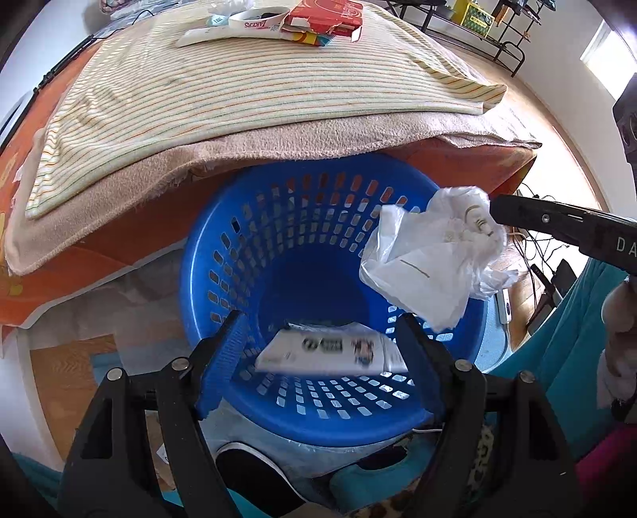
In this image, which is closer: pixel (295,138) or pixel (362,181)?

pixel (295,138)

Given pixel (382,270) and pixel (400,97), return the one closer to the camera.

pixel (382,270)

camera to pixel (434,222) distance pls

5.6 inches

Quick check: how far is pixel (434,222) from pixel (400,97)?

4.6 inches

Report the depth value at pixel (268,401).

5.9 inches

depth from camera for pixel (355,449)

12.4 inches

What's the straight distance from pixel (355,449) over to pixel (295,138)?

17.7 inches

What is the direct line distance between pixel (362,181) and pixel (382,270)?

5.8 inches

